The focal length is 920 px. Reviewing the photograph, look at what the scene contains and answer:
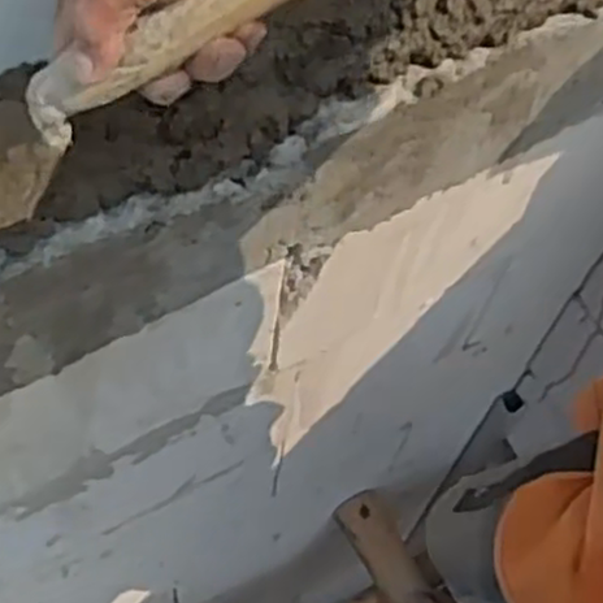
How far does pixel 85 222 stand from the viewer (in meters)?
0.54

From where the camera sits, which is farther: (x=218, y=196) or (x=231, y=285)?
(x=231, y=285)

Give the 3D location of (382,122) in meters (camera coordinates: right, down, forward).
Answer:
(0.052, -0.115, 0.612)

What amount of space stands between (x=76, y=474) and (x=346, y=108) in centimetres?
42.0

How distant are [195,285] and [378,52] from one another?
7.70 inches

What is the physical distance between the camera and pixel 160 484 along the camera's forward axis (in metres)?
0.96

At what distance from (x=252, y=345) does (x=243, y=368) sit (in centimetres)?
3.9

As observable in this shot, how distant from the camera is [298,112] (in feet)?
1.92

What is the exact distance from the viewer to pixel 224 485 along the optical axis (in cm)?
106.9

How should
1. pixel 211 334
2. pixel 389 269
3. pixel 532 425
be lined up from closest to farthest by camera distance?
1. pixel 211 334
2. pixel 389 269
3. pixel 532 425

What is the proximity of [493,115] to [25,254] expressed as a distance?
357 mm

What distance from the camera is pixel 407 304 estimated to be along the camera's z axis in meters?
0.92

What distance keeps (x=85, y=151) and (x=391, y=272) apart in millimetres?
369

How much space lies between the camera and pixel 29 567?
947mm

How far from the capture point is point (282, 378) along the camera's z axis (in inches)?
35.26

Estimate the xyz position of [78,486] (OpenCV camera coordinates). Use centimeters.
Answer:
(-20.8, 17.3, 84.2)

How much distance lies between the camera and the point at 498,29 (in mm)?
624

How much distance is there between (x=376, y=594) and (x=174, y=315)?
1.00 meters

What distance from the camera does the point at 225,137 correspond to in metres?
0.56

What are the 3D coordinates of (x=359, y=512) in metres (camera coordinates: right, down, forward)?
(0.094, 0.345, 1.485)

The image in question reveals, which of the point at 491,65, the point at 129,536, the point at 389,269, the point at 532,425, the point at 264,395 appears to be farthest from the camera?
the point at 532,425

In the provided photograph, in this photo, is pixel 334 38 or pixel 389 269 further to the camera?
pixel 389 269
